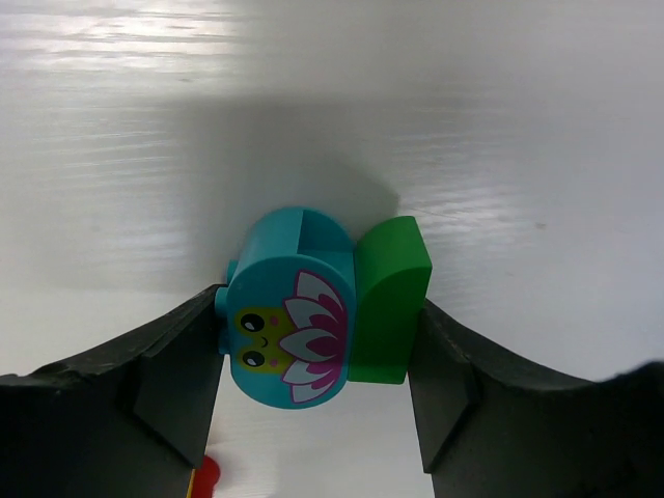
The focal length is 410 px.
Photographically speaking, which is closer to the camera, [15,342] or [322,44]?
[322,44]

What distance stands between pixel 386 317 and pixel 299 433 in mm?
113

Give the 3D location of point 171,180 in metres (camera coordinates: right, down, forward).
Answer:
(-0.052, -0.023, 0.131)

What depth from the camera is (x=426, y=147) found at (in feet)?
0.441

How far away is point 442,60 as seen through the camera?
121 millimetres

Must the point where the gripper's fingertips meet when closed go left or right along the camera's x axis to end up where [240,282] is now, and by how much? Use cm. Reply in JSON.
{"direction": "left", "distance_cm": 1.9}

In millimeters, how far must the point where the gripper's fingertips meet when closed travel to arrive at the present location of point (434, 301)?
52

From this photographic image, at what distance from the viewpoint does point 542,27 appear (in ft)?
0.390

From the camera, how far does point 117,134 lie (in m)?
0.122

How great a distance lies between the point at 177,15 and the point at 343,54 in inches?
1.82

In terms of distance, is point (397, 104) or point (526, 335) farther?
point (526, 335)

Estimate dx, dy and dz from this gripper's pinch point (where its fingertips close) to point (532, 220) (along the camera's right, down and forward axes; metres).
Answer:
(0.082, -0.029, 0.004)

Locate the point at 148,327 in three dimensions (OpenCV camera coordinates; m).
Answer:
(-0.046, 0.019, 0.101)

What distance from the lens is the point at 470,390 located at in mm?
76

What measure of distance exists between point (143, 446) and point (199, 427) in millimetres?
35

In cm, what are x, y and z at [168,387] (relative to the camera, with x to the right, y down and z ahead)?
(-3.7, 3.1, 9.3)

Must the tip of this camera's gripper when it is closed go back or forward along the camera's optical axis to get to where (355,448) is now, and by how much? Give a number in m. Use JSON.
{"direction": "forward", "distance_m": 0.067}

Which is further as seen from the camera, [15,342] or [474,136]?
[15,342]

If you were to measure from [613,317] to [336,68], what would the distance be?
6.56 inches

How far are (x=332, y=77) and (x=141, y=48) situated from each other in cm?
5.4

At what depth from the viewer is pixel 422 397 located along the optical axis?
0.372 feet

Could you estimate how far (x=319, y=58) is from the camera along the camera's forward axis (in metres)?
0.117

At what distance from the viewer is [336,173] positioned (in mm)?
136

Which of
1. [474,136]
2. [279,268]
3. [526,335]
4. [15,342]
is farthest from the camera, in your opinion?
[526,335]

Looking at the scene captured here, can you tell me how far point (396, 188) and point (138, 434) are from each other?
0.341ft

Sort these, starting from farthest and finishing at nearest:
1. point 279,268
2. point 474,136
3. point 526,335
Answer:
1. point 526,335
2. point 474,136
3. point 279,268

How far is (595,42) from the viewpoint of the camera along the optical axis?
12.2 centimetres
